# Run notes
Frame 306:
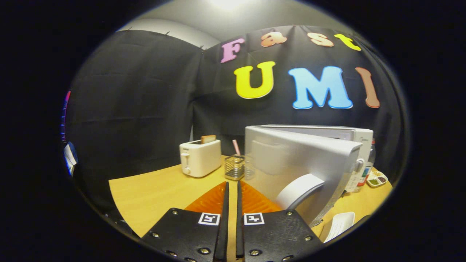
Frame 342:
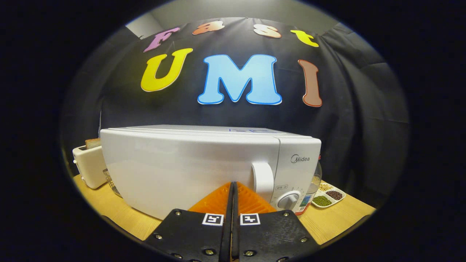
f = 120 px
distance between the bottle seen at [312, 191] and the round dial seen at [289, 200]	7.8 centimeters
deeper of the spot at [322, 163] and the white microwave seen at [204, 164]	the spot at [322, 163]
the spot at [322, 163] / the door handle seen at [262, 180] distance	59.3 centimeters
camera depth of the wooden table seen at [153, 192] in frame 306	30.3 centimeters
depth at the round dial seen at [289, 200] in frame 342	13.8 centimeters
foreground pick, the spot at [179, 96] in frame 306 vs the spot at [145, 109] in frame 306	the spot at [145, 109] in frame 306
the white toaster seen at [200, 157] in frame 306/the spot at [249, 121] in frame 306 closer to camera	the white toaster seen at [200, 157] in frame 306
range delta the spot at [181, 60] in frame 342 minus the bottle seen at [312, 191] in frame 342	26.2 centimeters
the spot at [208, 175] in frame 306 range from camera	51.0 centimeters
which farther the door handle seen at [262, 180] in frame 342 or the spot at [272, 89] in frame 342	the spot at [272, 89] in frame 342
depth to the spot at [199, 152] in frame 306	47.2 centimeters
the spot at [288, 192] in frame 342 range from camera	14.1 centimeters
